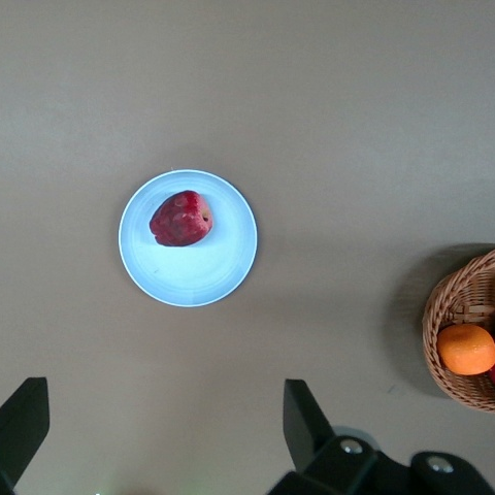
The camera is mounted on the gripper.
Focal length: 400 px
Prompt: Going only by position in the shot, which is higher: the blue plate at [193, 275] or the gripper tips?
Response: the blue plate at [193, 275]

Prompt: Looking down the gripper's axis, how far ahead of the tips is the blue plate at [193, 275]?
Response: about 44.1 cm

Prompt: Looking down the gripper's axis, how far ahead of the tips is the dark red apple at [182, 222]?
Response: about 36.6 cm

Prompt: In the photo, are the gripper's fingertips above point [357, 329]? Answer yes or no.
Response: no

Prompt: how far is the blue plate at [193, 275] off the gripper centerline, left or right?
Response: 1.3 cm right

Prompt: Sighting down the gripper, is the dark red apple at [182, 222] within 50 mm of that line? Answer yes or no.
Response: no

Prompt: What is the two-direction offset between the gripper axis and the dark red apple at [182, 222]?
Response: 0.2 cm left / 6.9 cm up

